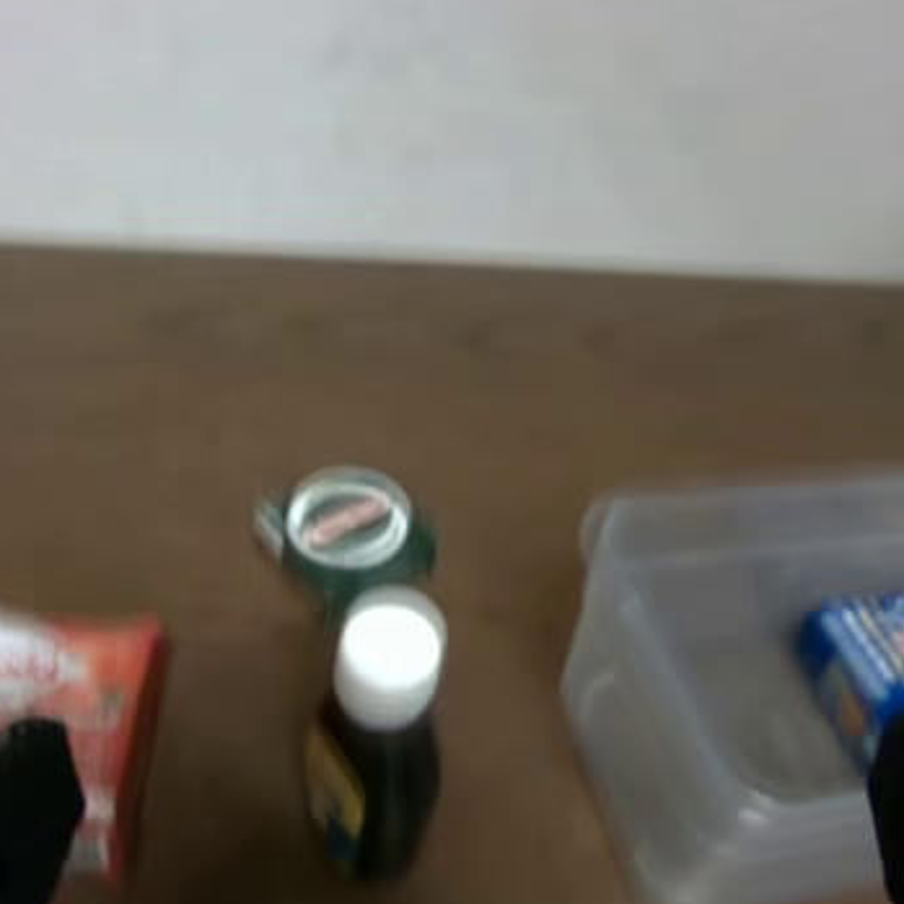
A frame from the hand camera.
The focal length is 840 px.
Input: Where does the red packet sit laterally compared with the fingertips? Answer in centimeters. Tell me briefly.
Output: Roughly 13.7 centimeters to the left.
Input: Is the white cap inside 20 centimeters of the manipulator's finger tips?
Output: Yes.
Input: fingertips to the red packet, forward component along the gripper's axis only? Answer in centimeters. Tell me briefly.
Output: Roughly 16.7 centimeters.
